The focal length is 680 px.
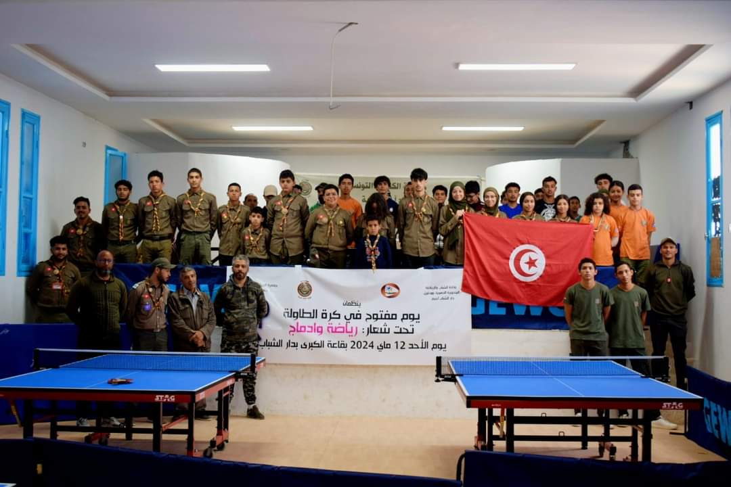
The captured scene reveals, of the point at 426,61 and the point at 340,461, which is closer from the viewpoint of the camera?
the point at 340,461

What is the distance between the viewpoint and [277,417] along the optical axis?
9.01 metres

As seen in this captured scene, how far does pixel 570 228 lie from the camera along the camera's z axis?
927 cm

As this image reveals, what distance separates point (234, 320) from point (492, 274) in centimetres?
348

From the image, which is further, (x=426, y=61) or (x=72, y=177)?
(x=72, y=177)

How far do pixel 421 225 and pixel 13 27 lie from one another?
220 inches

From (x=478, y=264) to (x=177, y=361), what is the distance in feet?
13.8

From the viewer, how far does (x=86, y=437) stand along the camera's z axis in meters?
6.97

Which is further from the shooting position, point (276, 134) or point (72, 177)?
point (276, 134)

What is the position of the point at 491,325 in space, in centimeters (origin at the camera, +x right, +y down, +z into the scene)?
(170, 111, 925)

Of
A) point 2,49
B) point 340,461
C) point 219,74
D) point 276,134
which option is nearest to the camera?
point 340,461

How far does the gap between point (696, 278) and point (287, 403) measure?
6421 mm

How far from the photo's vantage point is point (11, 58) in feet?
30.0

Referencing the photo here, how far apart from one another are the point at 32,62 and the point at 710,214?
9.86 metres

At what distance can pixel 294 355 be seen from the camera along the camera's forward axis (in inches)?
358

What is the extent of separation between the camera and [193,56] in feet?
31.2

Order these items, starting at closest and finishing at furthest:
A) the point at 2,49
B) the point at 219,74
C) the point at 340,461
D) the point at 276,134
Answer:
the point at 340,461
the point at 2,49
the point at 219,74
the point at 276,134

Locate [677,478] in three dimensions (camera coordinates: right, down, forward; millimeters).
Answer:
(1737, 1311, 3799)

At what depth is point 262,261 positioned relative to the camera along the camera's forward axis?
9742mm

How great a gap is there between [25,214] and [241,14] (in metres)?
5.28

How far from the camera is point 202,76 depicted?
1049 cm

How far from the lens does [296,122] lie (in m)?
13.5

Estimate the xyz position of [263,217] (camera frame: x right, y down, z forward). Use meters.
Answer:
(-1.51, -0.39, 10.10)
